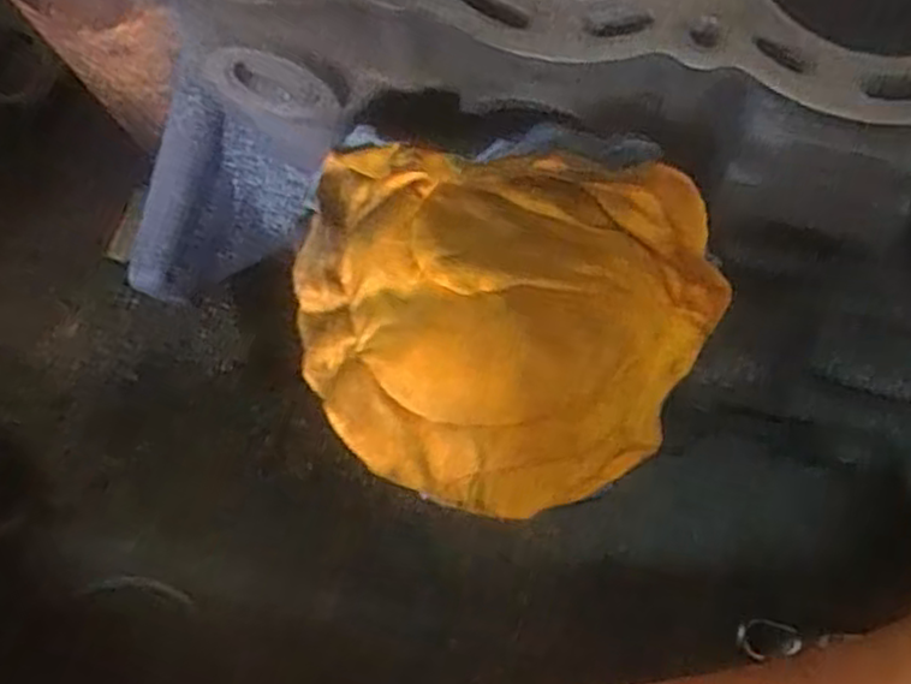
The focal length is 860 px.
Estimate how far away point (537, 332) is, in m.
0.273
